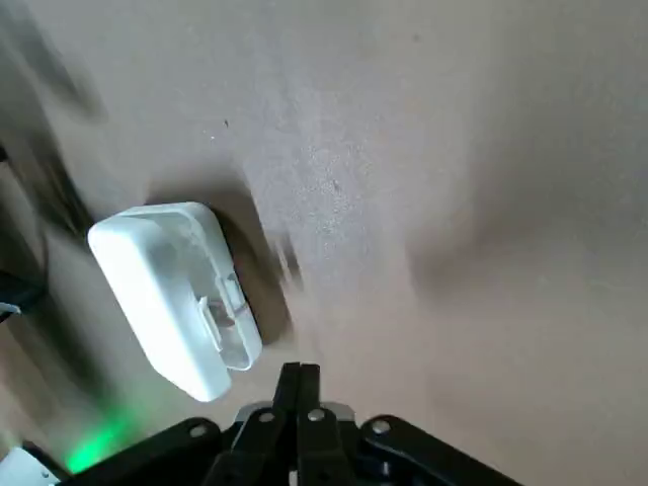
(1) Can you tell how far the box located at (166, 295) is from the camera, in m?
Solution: 0.203 m.
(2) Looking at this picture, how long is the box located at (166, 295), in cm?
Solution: 11.5 cm.
